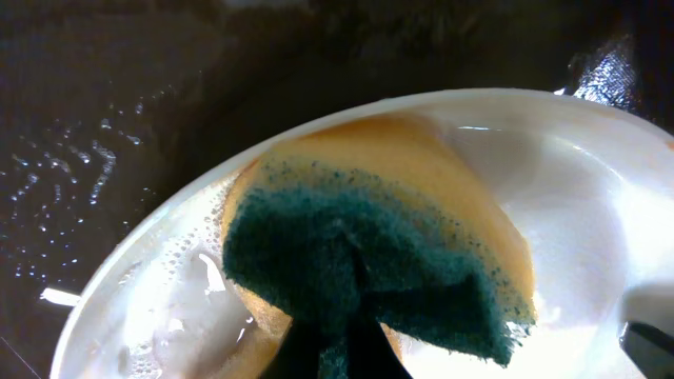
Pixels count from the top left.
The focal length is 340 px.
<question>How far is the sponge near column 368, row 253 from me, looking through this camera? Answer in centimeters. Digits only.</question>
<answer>8.0</answer>
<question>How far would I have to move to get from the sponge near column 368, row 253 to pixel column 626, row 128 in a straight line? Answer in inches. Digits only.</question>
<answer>3.0</answer>
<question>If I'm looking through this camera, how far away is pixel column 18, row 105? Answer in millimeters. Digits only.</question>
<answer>70</answer>
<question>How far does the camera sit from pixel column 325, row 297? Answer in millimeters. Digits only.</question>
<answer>78</answer>
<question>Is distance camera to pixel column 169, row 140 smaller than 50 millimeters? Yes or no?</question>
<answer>No.</answer>
